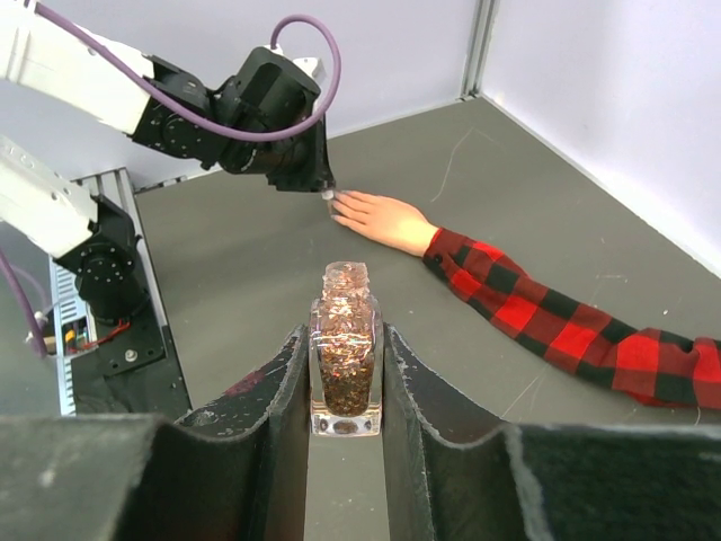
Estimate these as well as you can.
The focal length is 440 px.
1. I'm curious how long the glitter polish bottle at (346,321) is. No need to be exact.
~2 inches
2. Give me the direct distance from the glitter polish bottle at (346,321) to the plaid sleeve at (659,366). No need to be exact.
~19 inches
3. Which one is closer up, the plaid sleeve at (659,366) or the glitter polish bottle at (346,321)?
the glitter polish bottle
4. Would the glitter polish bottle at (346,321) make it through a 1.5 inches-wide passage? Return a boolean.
true
